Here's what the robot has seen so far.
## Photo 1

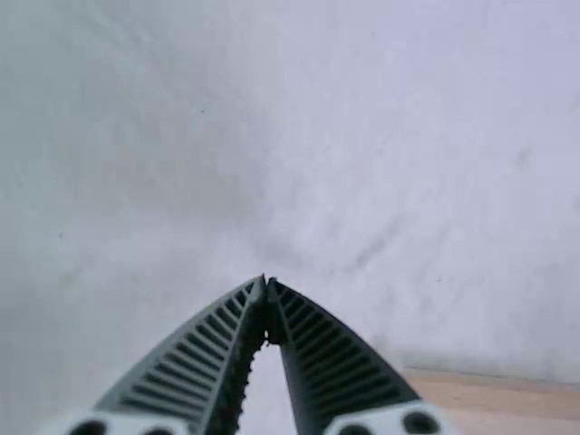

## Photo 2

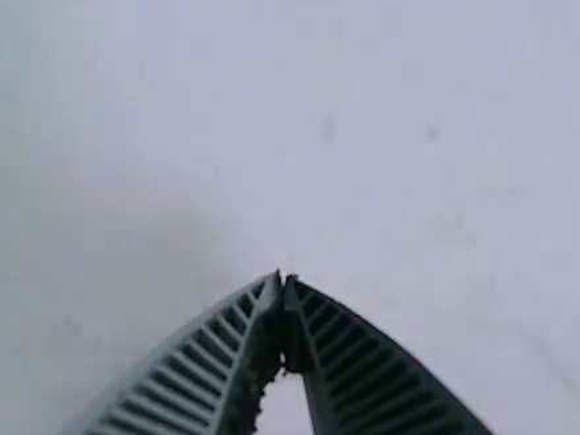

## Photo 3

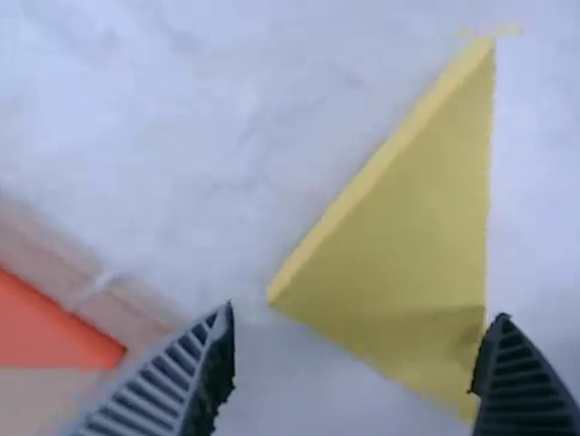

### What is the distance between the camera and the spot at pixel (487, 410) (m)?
About 0.091 m from the camera.

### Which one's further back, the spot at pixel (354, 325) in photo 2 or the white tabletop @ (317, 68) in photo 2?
The white tabletop @ (317, 68) in photo 2, I'd say.

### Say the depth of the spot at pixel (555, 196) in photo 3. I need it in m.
Estimated at 0.117 m.

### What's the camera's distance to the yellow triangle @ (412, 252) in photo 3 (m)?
0.118 m from the camera.

